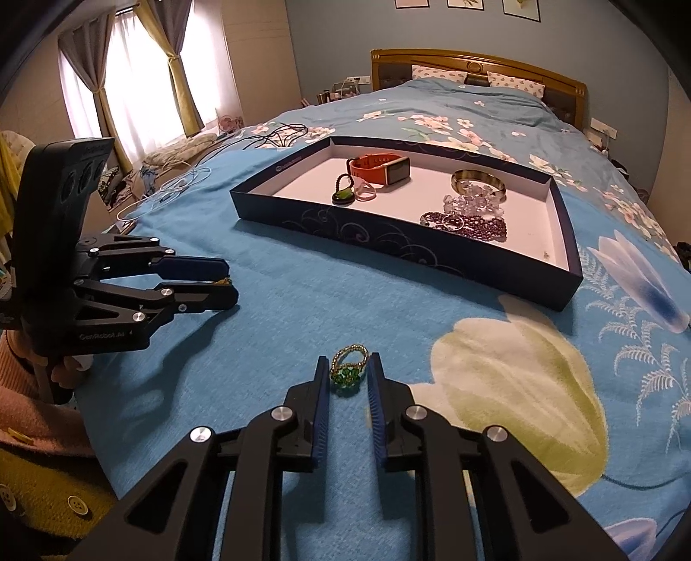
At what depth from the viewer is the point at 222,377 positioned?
13.5 cm

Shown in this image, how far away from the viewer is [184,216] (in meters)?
0.279

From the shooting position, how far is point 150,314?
113 mm

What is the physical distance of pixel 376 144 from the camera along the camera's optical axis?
0.303m

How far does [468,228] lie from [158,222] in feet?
1.230

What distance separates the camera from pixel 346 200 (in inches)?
9.39

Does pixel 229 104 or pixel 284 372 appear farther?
pixel 229 104

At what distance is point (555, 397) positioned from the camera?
0.100 m

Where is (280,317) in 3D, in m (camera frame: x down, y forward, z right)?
(0.012, 0.159, -0.040)

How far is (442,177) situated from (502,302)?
0.185 meters

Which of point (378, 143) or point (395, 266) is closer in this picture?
point (395, 266)

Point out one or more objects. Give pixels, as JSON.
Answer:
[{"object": "green ring", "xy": [348, 370]}]

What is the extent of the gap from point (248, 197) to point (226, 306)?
112 mm

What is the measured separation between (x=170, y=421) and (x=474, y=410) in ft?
0.537

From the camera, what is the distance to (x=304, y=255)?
196 mm

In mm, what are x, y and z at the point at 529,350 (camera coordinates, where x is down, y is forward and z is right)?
(29, 122, 102)

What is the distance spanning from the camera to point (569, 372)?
10.6 centimetres

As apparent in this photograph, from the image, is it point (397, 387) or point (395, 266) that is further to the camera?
point (395, 266)
